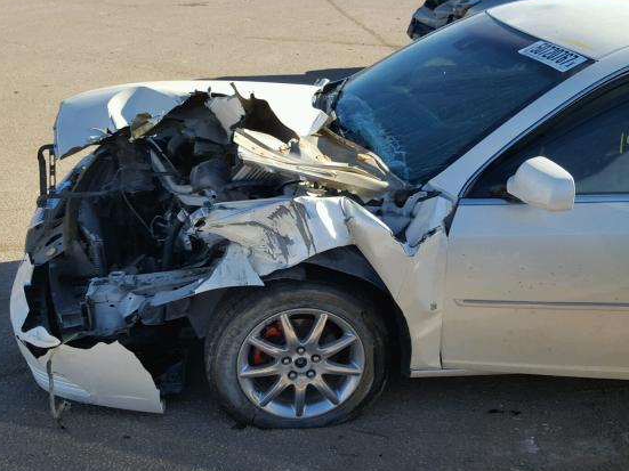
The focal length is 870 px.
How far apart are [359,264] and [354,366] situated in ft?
1.51

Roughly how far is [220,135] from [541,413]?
192 centimetres

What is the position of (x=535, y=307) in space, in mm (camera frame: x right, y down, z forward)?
(866, 281, 3376)

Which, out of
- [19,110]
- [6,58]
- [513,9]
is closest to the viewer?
[513,9]

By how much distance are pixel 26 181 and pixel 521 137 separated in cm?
417

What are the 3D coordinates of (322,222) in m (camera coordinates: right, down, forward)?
(0.03, -0.05, 3.28)

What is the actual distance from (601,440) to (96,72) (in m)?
7.62

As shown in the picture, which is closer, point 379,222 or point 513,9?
point 379,222

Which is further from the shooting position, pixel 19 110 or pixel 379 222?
pixel 19 110

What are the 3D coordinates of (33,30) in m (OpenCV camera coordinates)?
(-3.97, -2.91, 12.29)

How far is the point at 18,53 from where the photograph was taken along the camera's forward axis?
424 inches

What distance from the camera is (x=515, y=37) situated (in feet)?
13.1

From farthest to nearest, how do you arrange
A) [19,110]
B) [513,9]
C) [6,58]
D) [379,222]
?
[6,58] > [19,110] > [513,9] > [379,222]

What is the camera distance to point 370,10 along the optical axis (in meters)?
14.6

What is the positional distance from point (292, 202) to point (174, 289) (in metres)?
0.68

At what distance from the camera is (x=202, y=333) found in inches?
142

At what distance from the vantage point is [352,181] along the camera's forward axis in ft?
11.5

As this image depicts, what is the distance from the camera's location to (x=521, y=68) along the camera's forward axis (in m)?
3.71

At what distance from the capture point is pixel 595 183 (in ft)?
11.0

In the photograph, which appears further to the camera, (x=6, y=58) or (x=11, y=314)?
(x=6, y=58)

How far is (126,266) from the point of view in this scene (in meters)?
4.12

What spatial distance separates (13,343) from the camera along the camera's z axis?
4239 millimetres

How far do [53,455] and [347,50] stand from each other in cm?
872
